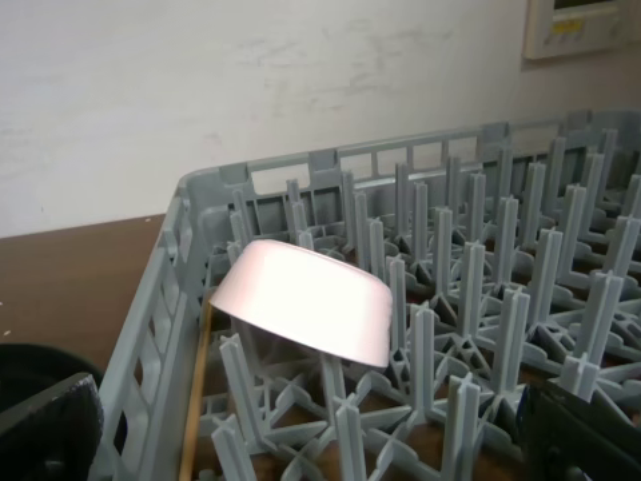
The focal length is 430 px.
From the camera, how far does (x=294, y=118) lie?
23.03 inches

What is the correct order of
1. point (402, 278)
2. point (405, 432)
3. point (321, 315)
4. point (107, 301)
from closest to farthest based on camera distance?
point (321, 315) → point (405, 432) → point (402, 278) → point (107, 301)

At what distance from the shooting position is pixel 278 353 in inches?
13.18

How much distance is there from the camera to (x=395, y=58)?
0.562 m

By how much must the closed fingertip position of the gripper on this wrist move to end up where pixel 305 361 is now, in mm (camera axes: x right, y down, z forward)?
(-8, 55, 226)

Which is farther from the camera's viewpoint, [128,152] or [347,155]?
[128,152]

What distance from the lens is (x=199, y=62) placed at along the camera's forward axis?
0.539m

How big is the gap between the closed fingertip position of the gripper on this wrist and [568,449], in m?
0.051

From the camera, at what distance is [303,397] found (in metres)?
0.290

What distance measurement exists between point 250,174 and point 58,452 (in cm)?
40.3

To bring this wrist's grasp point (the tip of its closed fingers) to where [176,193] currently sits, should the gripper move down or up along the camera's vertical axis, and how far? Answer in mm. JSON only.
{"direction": "up", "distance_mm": 80}

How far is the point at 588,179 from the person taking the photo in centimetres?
41.7

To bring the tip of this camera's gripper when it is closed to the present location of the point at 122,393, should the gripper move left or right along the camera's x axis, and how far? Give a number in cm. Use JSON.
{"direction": "left", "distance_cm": 9.2}

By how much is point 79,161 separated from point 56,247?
0.401ft

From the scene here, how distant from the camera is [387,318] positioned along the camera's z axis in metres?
0.264

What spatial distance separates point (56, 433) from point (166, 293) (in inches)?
9.18

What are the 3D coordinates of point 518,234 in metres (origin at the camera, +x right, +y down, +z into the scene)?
(0.195, -0.006, 0.432)

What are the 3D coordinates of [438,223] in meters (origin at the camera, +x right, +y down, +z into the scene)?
(0.091, -0.013, 0.338)

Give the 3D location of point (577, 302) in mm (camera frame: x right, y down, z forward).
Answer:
(203, 49, 348)

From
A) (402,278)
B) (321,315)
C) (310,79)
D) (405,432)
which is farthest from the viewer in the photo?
(310,79)

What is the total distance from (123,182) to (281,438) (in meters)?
0.466

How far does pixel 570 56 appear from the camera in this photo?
1.920 ft

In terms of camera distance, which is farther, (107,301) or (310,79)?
(310,79)

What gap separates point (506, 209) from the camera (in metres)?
0.340

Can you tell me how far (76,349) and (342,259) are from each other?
10.34 inches

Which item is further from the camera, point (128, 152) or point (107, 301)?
point (128, 152)

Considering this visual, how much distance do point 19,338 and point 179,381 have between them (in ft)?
0.776
